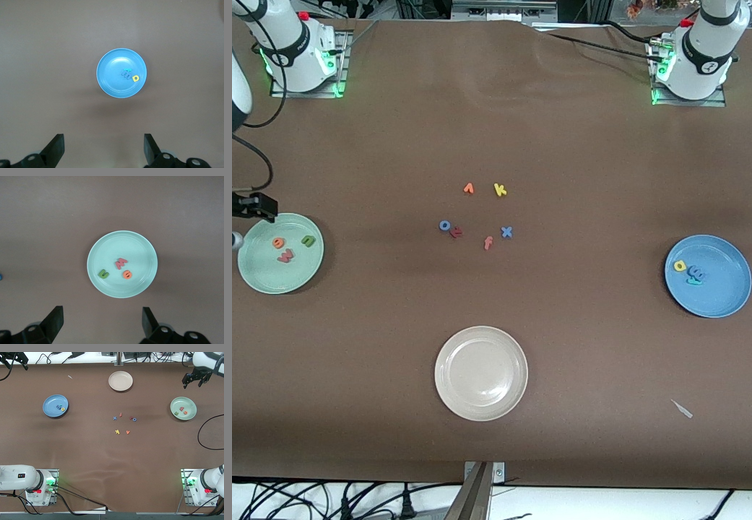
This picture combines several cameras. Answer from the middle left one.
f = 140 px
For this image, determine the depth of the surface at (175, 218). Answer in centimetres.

37.2 centimetres

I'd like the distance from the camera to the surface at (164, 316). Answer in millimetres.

452 millimetres

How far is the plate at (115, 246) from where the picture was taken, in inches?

15.2 inches

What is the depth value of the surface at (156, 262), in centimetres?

37.9 centimetres

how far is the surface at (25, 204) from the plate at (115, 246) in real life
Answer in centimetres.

26.6 centimetres

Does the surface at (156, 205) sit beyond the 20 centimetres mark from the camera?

yes

